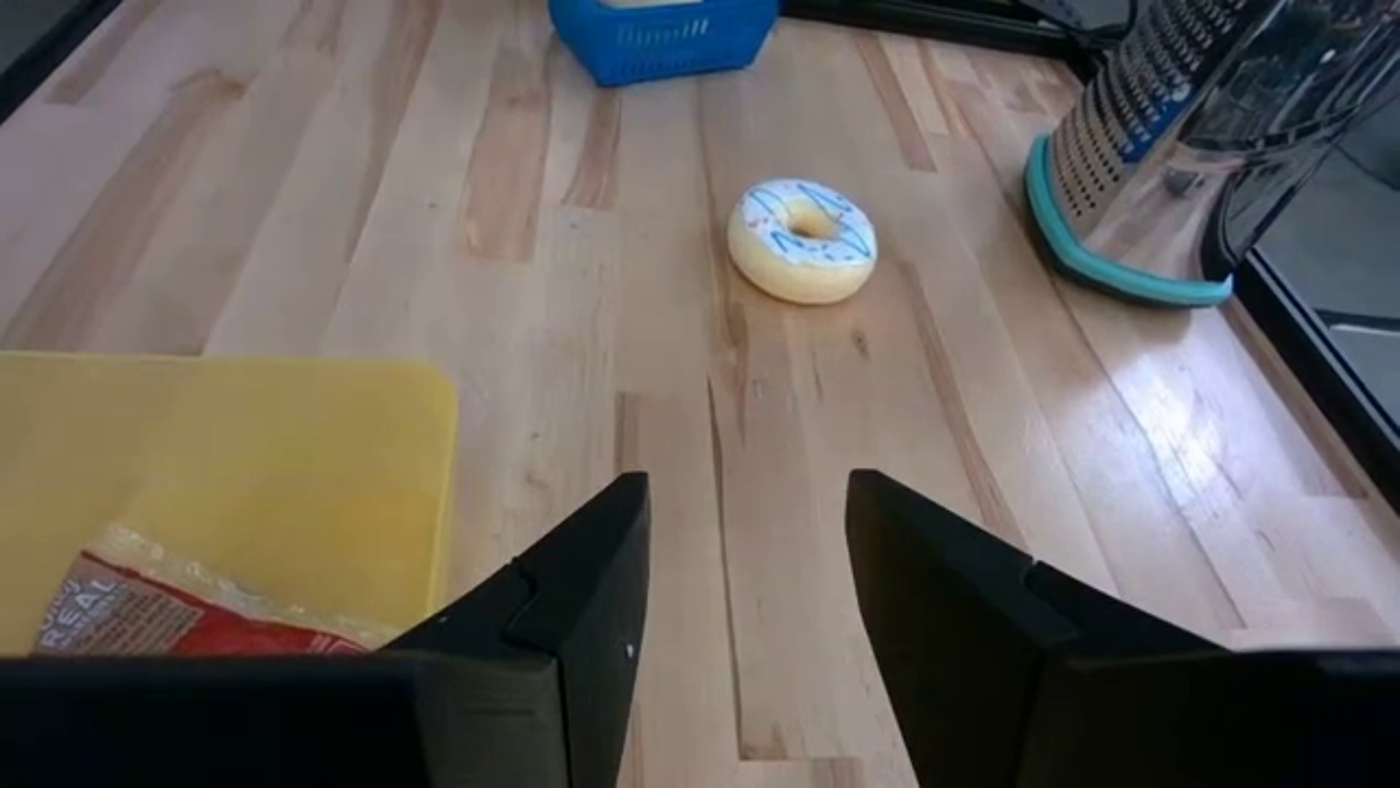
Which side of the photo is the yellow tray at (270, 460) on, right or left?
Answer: left
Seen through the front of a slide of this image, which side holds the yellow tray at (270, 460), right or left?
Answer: left
